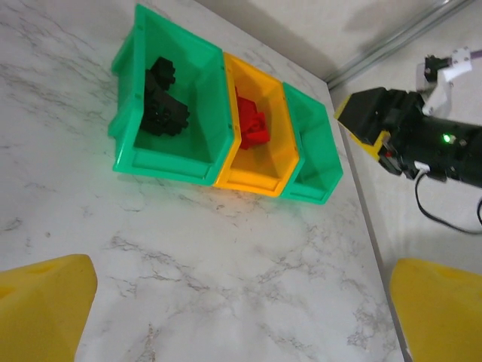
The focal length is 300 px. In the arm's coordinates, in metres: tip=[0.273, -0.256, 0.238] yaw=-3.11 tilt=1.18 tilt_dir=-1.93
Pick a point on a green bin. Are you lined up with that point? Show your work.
Green bin: pixel (213, 135)
Going straight down, the gripper lands at: (62, 312)
Offset right in the image ~ 0.100 m
Offset up in the image ~ 0.204 m
Image right, in the arm's axes = (cos(yaw), sin(yaw)) = (cos(-3.11), sin(-3.11)) = (-1.000, -0.032)
Image up, in the arm's axes = (-sin(yaw), cos(yaw)) = (0.032, -1.000)
Move = offset right * image right + offset up * image up = 0.100 * (-1.000, -0.032) + 0.204 * (0.032, -1.000) = (-0.093, -0.207) m
New position = tip + move = (0.273, -0.256) + (-0.093, -0.207) = (0.180, -0.463) m
Distance to move = sqrt((-0.093)**2 + (-0.207)**2) = 0.227 m
Lined up (within 0.02 m)? 0.227 >= 0.02, so no
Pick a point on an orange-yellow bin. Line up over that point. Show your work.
Orange-yellow bin: pixel (275, 161)
Going straight down, the gripper lands at: (62, 312)
Offset right in the image ~ 0.222 m
Offset up in the image ~ 0.221 m
Image right, in the arm's axes = (cos(yaw), sin(yaw)) = (cos(-3.11), sin(-3.11)) = (-1.000, -0.032)
Image up, in the arm's axes = (-sin(yaw), cos(yaw)) = (0.032, -1.000)
Move = offset right * image right + offset up * image up = 0.222 * (-1.000, -0.032) + 0.221 * (0.032, -1.000) = (-0.215, -0.228) m
New position = tip + move = (0.273, -0.256) + (-0.215, -0.228) = (0.058, -0.484) m
Distance to move = sqrt((-0.215)**2 + (-0.228)**2) = 0.313 m
Lined up already (within 0.02 m)? 0.313 >= 0.02, so no
